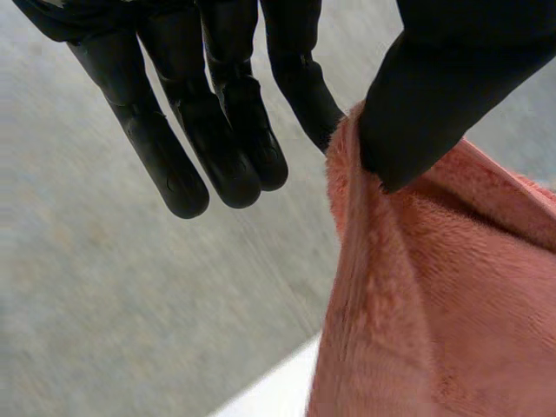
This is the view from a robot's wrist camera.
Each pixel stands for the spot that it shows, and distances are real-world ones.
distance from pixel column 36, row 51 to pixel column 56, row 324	511 mm
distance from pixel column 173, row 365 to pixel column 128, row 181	363 mm
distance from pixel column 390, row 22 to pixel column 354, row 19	98 mm
